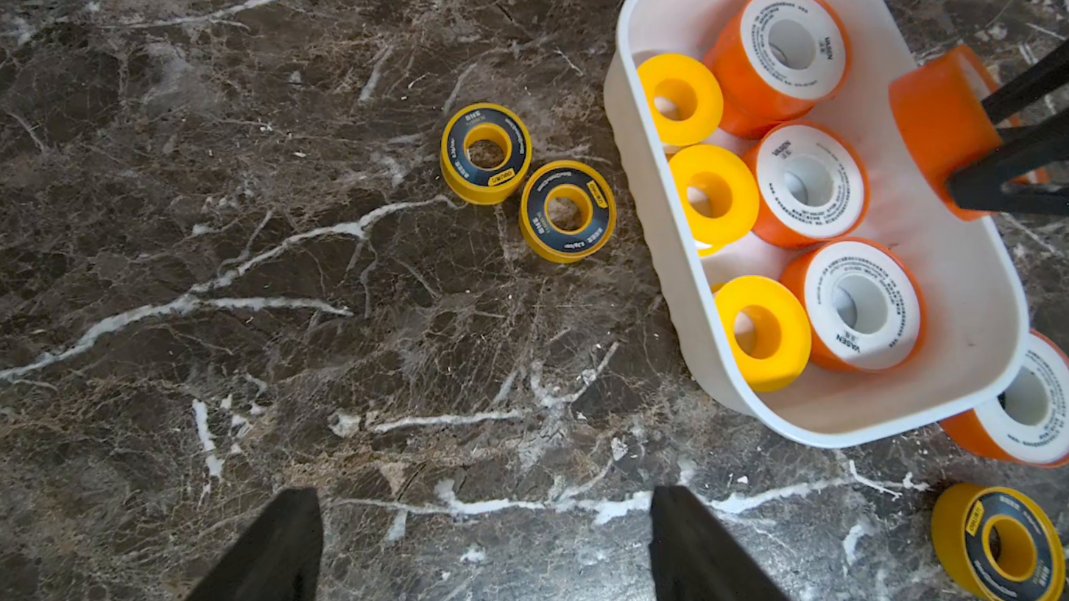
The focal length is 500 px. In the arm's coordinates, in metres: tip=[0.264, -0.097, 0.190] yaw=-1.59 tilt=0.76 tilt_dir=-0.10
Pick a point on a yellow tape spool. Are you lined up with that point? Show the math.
Yellow tape spool: at (484, 185)
Where the gripper would land, going straight down: (458, 431)
Gap right in the picture ≈ 0.014 m
Gap up in the picture ≈ 0.127 m
Picture right, in the arm's axes = (cos(yaw), sin(yaw)) = (cos(-1.59), sin(-1.59)) = (-0.019, -1.000)
Picture up, in the arm's axes = (-sin(yaw), cos(yaw)) = (1.000, -0.019)
Move = gap right × picture right + gap up × picture up = 0.014 × (-0.019, -1.000) + 0.127 × (1.000, -0.019) = (0.127, -0.016) m
Target = tip + move = (0.264, -0.097) + (0.127, -0.016) = (0.391, -0.113) m
Distance to move = √(0.127² + (-0.016)²) = 0.128 m
Lined up (within 0.02 m)? 0.128 ≥ 0.02, so no
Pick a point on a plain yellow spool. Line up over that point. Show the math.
Plain yellow spool: at (760, 299)
Where the gripper would land, going straight down: (458, 431)
Gap right in the picture ≈ 0.166 m
Gap up in the picture ≈ 0.064 m
Picture right, in the arm's axes = (cos(yaw), sin(yaw)) = (cos(-1.59), sin(-1.59)) = (-0.019, -1.000)
Picture up, in the arm's axes = (-sin(yaw), cos(yaw)) = (1.000, -0.019)
Move = gap right × picture right + gap up × picture up = 0.166 × (-0.019, -1.000) + 0.064 × (1.000, -0.019) = (0.061, -0.167) m
Target = tip + move = (0.264, -0.097) + (0.061, -0.167) = (0.325, -0.264) m
Distance to move = √(0.061² + (-0.167)²) = 0.178 m
Lined up before moving (within 0.02 m)? 0.178 ≥ 0.02, so no
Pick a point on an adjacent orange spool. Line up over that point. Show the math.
Adjacent orange spool: at (779, 57)
Where the gripper would land, going straight down: (458, 431)
Gap right in the picture ≈ 0.194 m
Gap up in the picture ≈ 0.203 m
Picture right, in the arm's axes = (cos(yaw), sin(yaw)) = (cos(-1.59), sin(-1.59)) = (-0.019, -1.000)
Picture up, in the arm's axes = (-sin(yaw), cos(yaw)) = (1.000, -0.019)
Move = gap right × picture right + gap up × picture up = 0.194 × (-0.019, -1.000) + 0.203 × (1.000, -0.019) = (0.199, -0.198) m
Target = tip + move = (0.264, -0.097) + (0.199, -0.198) = (0.463, -0.295) m
Distance to move = √(0.199² + (-0.198)²) = 0.281 m
Lined up before moving (within 0.02 m)? 0.281 ≥ 0.02, so no
